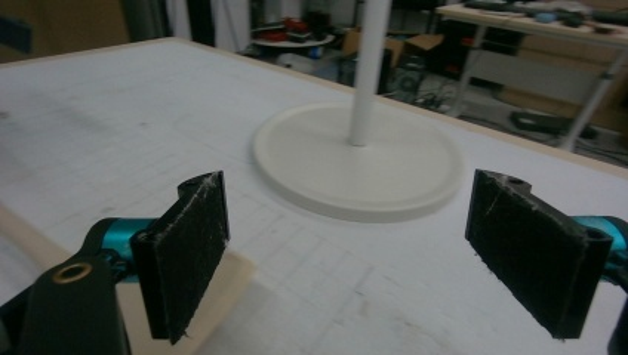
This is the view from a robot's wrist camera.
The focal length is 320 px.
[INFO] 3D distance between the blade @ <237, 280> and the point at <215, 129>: 0.7 feet
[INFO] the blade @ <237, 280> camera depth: 0.6 feet
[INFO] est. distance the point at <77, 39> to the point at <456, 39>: 8.1 feet
